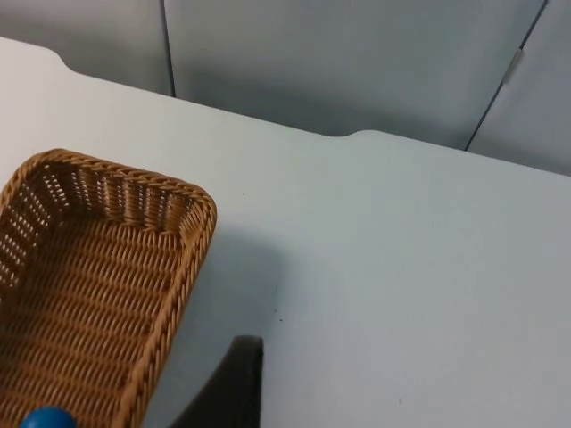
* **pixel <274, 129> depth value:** 676 millimetres.
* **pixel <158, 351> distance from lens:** 446 millimetres.
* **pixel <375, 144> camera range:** 677 millimetres.
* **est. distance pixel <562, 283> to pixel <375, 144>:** 264 millimetres.
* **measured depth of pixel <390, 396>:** 503 millimetres.
